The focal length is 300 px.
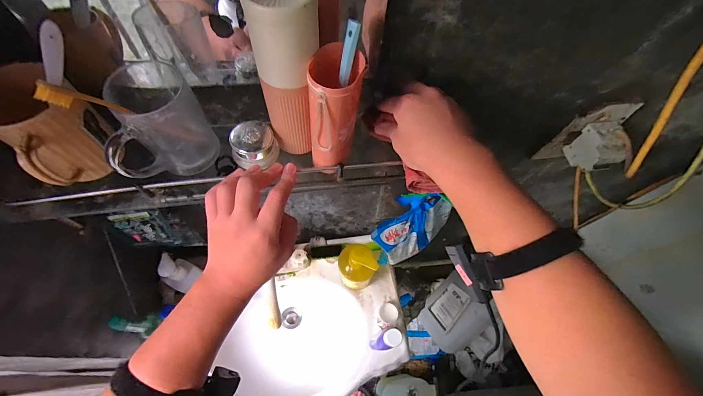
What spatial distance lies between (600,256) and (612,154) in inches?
33.30

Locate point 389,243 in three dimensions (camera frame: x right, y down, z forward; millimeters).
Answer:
(73, 86, 565)

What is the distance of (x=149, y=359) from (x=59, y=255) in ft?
0.965

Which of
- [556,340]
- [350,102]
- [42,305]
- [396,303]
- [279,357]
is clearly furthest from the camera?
[279,357]

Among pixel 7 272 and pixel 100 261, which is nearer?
pixel 7 272

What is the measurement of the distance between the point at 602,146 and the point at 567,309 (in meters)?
0.452

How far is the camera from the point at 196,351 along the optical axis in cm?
30.8

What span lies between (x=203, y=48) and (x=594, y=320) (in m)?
0.524

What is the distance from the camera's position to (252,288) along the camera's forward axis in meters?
0.346

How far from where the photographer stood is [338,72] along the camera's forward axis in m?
0.302

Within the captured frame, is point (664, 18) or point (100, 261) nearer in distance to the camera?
point (664, 18)

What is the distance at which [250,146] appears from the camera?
0.359 metres

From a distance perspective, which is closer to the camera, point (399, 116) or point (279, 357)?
point (399, 116)

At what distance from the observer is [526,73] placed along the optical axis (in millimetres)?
441

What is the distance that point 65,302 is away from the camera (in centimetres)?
47.2

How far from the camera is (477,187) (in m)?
0.271

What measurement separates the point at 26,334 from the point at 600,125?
978 mm

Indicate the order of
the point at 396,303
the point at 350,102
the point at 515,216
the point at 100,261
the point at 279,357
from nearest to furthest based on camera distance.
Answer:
the point at 515,216 → the point at 350,102 → the point at 100,261 → the point at 396,303 → the point at 279,357

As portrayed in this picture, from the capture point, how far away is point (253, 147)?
14.24 inches

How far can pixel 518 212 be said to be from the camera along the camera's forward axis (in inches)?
9.97

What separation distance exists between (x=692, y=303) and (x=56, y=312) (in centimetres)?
152.1

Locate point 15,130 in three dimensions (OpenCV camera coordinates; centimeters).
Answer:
(-30.8, -6.2, 27.2)

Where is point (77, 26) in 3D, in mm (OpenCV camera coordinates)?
(-296, -185, 320)
